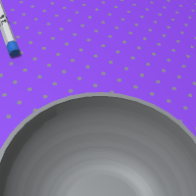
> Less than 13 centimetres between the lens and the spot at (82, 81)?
no
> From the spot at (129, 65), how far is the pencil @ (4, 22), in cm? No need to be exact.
13
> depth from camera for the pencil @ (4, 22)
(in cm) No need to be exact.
30
